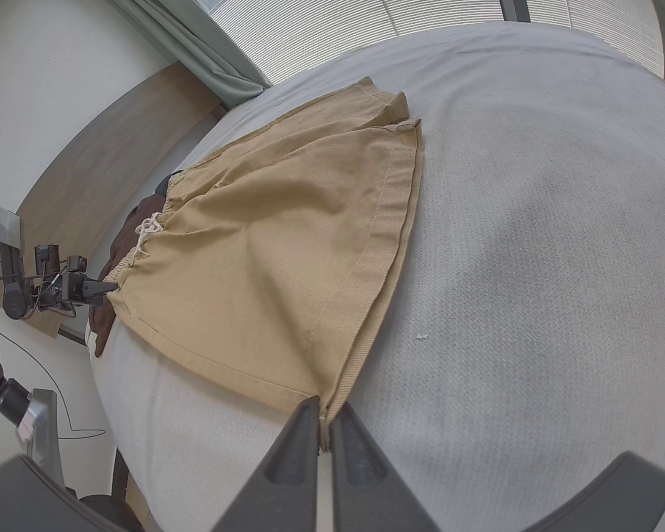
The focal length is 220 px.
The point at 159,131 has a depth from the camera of eighty-three centimetres.
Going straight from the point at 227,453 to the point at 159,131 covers one hundred thirty-five centimetres.
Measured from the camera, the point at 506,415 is six centimetres away.
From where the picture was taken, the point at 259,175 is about twenty centimetres away.
